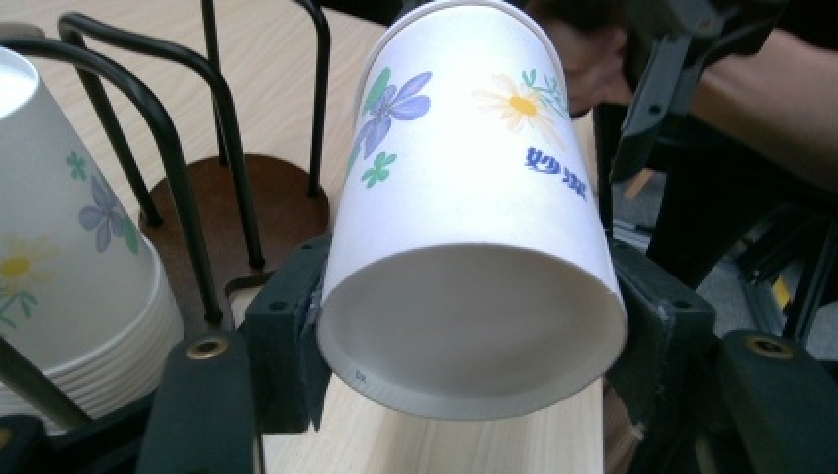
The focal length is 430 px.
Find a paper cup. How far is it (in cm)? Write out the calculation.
Location: (473, 322)
Edges: (340, 210), (595, 210)
Apparent span = 595 − 340 = 255 px
Real span ≈ 4.2 cm
Depth = focal length × real span ÷ apparent span = 430 × 4.2 ÷ 255 = 7.1 cm
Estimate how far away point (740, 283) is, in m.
1.405
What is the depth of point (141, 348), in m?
0.159
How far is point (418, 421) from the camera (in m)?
0.202
